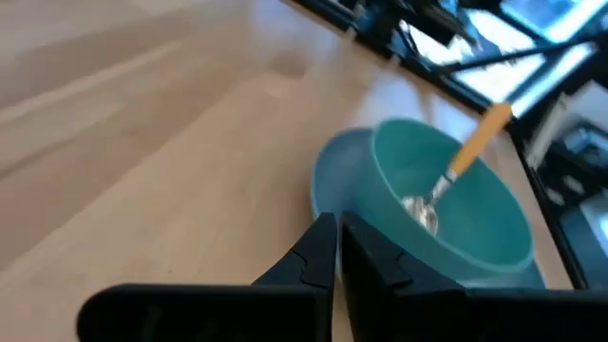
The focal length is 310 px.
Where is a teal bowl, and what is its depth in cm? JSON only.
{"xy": [480, 248], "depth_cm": 27.4}
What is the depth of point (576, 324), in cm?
3.5
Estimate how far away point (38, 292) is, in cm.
15.9
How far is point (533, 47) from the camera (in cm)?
58.3
